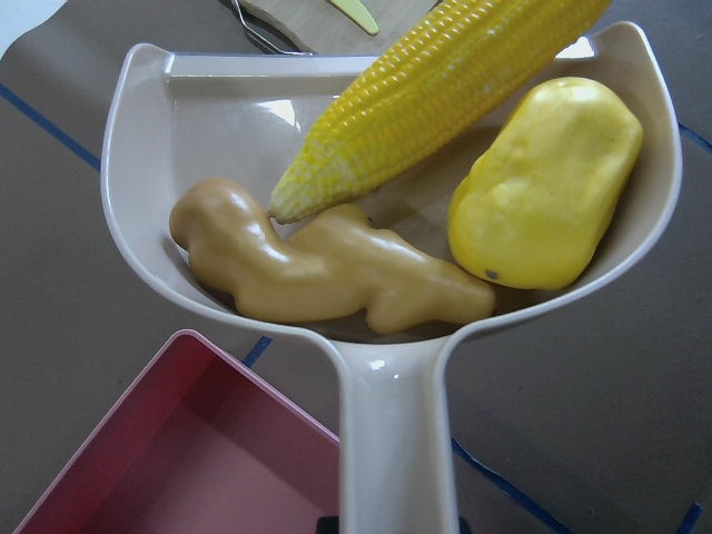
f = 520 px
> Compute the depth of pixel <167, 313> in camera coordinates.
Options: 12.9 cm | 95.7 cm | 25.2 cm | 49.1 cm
49.1 cm
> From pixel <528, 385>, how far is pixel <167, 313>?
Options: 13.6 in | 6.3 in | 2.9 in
13.6 in
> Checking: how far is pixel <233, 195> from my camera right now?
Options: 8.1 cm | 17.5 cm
17.5 cm
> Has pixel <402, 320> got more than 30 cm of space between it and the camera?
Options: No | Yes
No
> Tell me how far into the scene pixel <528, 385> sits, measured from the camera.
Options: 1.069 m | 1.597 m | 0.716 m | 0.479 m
0.479 m
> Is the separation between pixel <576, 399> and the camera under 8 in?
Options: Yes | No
No
